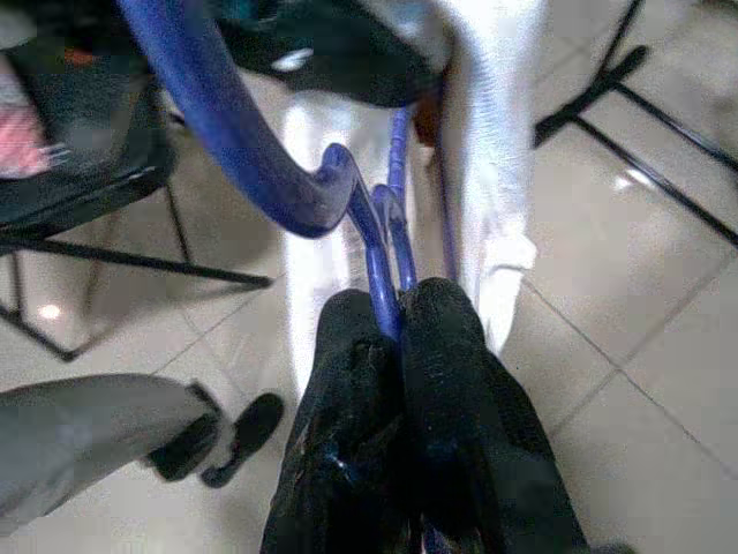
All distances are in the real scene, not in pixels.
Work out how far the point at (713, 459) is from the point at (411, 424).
approximately 104.5 centimeters

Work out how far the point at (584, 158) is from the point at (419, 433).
approximately 108.0 centimeters

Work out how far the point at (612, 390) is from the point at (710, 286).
approximately 32.1 centimeters

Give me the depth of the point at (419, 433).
approximately 6.3 centimeters

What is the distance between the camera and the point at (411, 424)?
approximately 6.4 centimeters

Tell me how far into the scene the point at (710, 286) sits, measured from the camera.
approximately 94.2 centimeters

